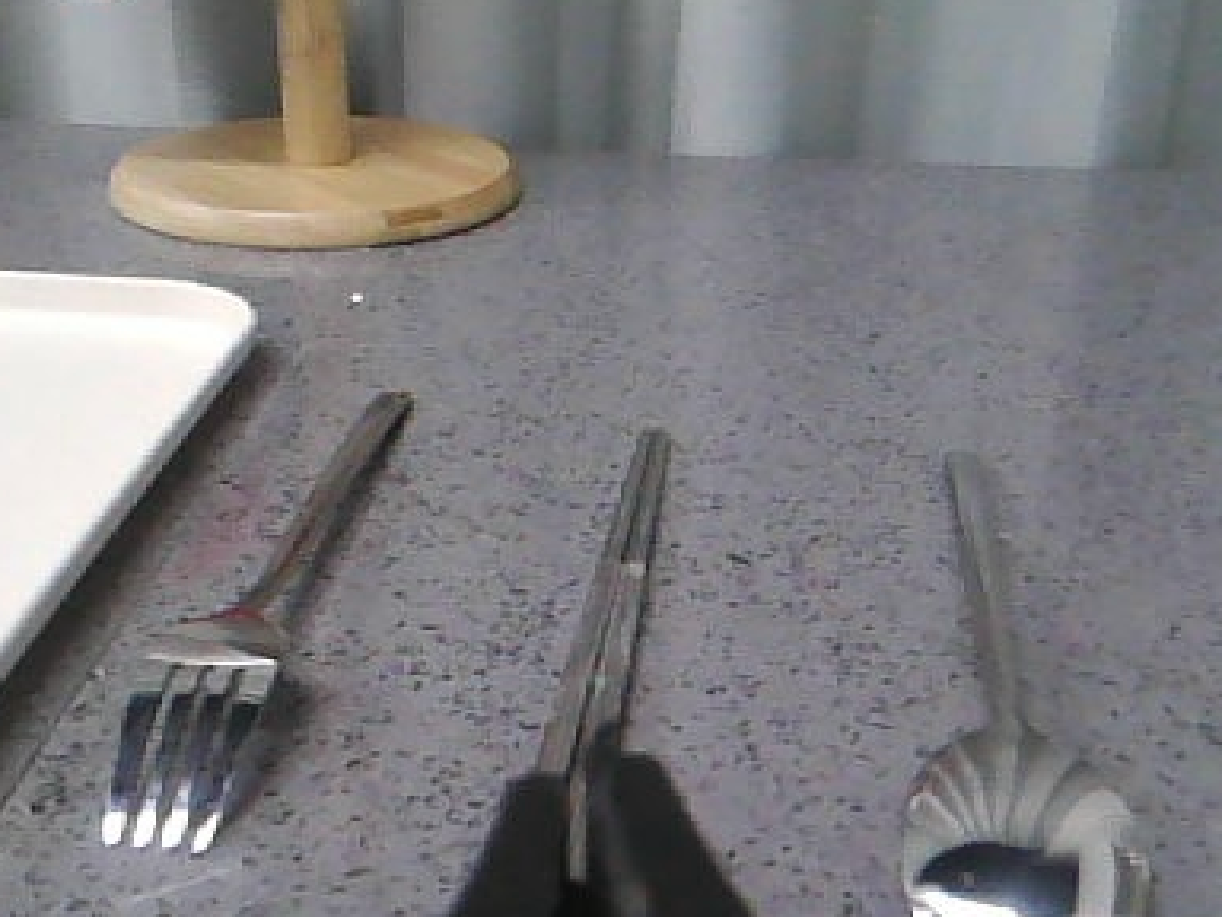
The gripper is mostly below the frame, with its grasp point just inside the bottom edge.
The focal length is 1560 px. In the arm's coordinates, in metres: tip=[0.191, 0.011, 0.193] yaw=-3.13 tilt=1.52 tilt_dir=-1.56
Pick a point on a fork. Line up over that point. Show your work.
Fork: at (246, 635)
Where the gripper would land: below the image
Offset right in the image ~ -0.065 m
Offset up in the image ~ 0.163 m
Image right, in the arm's axes = (cos(yaw), sin(yaw)) = (cos(-3.13), sin(-3.13)) = (-1.000, -0.012)
Image up, in the arm's axes = (-sin(yaw), cos(yaw)) = (0.012, -1.000)
Move = offset right * image right + offset up * image up = -0.065 * (-1.000, -0.012) + 0.163 * (0.012, -1.000) = (0.067, -0.162) m
Goal = tip + move = (0.191, 0.011) + (0.067, -0.162) = (0.258, -0.151) m
Distance to move = sqrt(0.067**2 + (-0.162)**2) = 0.175 m
Already lined up (within 0.02 m)? 0.175 >= 0.02, so no
